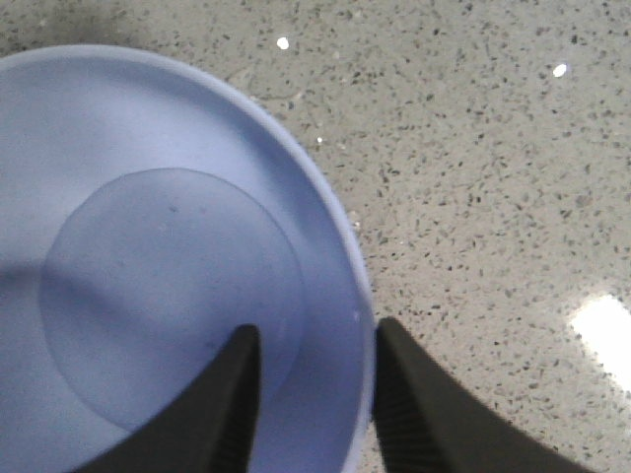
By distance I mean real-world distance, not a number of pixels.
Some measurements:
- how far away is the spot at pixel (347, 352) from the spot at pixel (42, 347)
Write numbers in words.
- Twelve centimetres.
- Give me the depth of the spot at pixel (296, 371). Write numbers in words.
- Seventeen centimetres.
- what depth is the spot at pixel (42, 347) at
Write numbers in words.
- Eighteen centimetres.
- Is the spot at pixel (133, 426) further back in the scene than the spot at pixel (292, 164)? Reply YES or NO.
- YES.
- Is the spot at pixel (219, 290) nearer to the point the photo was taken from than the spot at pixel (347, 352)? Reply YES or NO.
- NO.
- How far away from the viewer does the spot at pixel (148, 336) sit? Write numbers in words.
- Eighteen centimetres.
